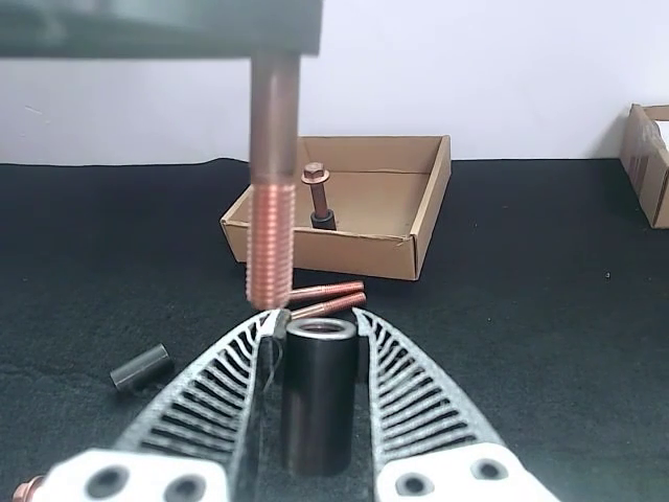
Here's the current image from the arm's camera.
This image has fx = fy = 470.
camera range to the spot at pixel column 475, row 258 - 34.8 cm
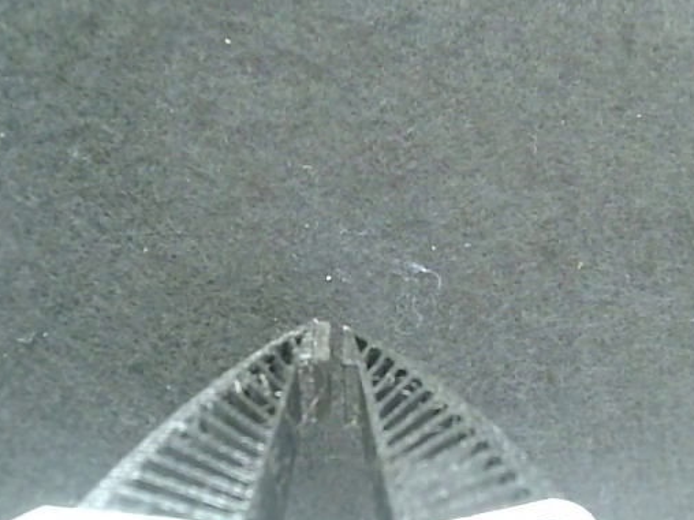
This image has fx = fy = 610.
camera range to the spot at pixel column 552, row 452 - 13.3 cm
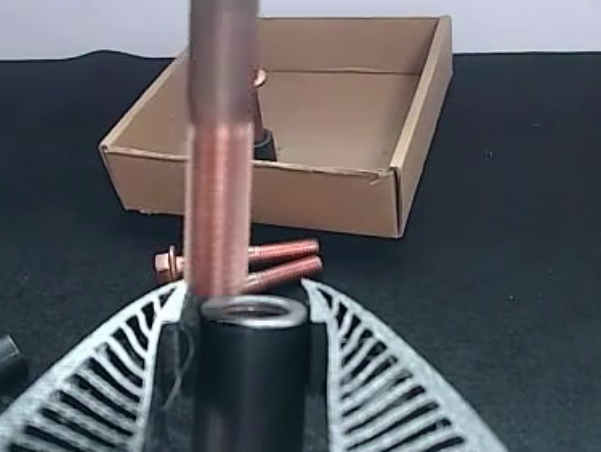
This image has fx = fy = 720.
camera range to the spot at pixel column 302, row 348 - 12.2 cm
